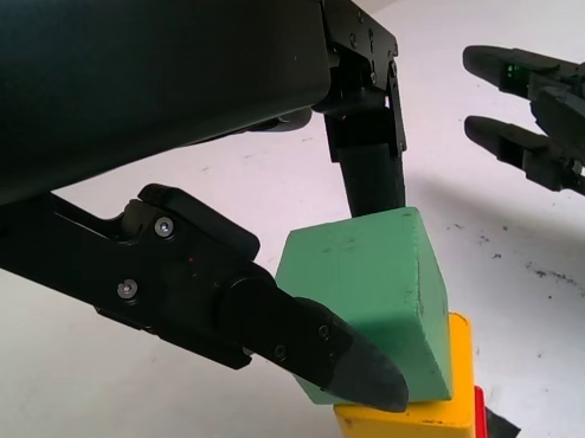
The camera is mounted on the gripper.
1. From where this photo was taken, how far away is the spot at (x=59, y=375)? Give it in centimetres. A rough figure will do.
It's about 33 centimeters away.
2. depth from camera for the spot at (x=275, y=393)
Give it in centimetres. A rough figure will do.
Roughly 28 centimeters.
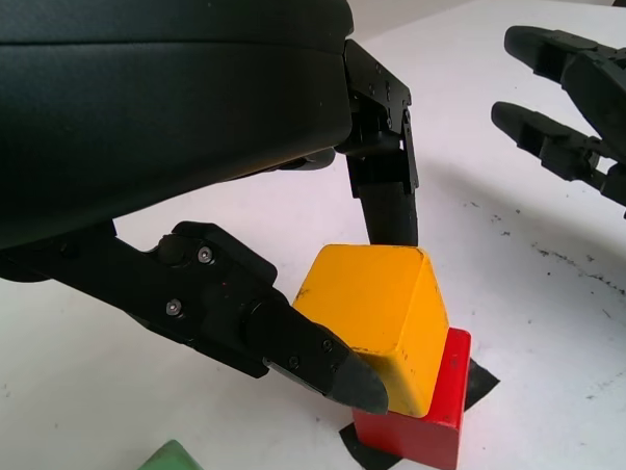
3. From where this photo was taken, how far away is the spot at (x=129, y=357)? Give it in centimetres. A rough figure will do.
It's about 26 centimeters away.
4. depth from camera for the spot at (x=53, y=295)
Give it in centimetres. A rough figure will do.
Roughly 32 centimeters.
